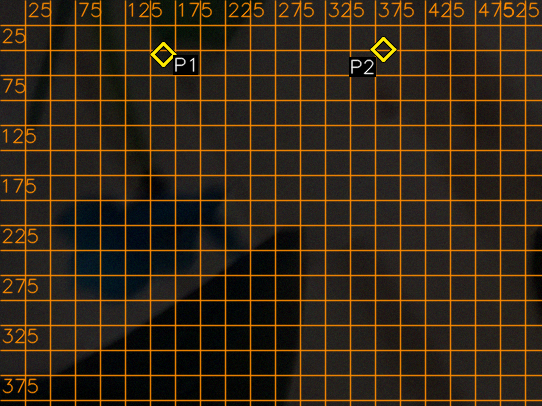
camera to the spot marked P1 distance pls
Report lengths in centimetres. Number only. 30.0
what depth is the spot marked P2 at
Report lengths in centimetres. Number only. 28.7
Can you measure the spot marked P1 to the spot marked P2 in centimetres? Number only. 11.1
